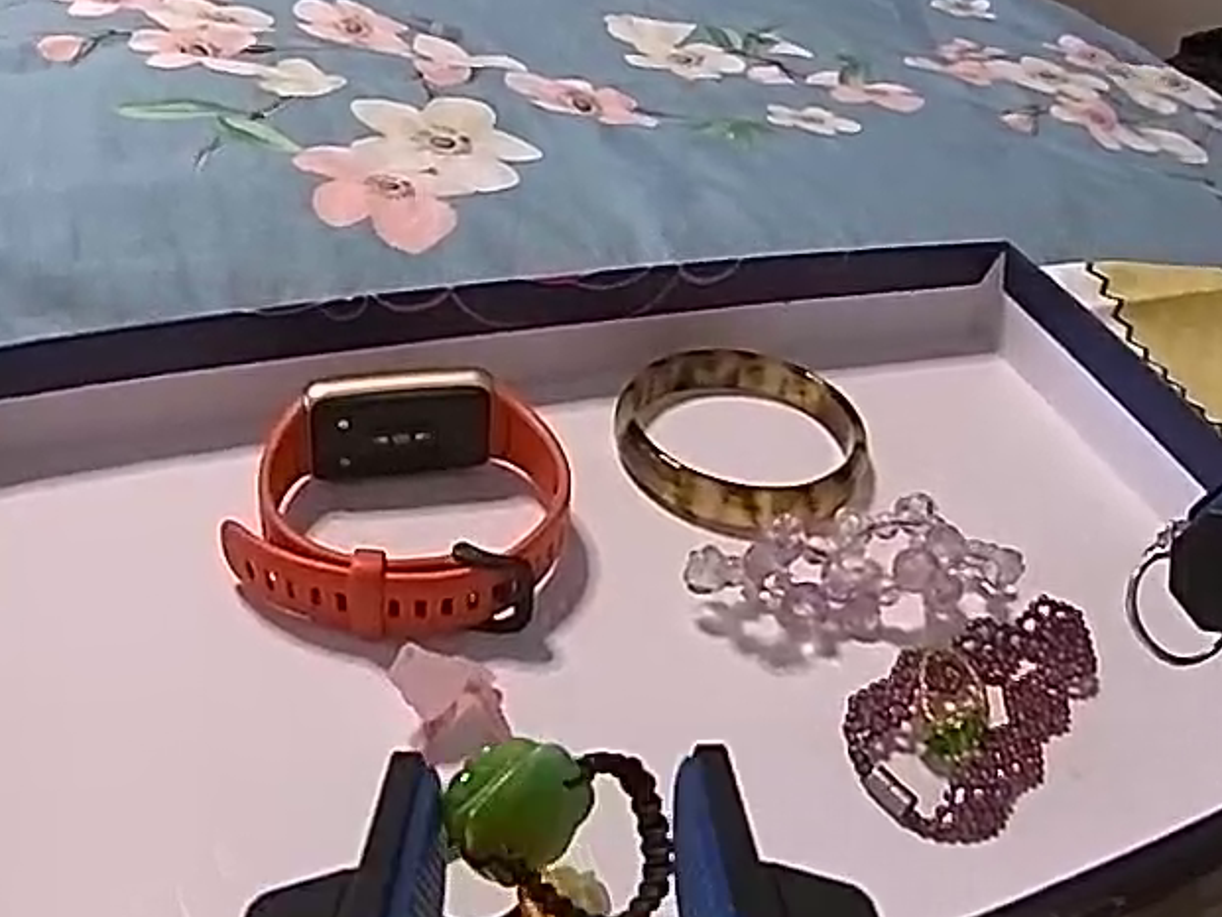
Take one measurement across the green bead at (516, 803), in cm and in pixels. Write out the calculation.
Actual size ~ 1.4 cm
Edge pixels: (512, 867), (522, 738)
Size in the image = sqrt((522 - 512)**2 + (867 - 738)**2) = 129 px
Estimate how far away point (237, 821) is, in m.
0.20
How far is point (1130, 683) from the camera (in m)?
0.24
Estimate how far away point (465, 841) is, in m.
0.12
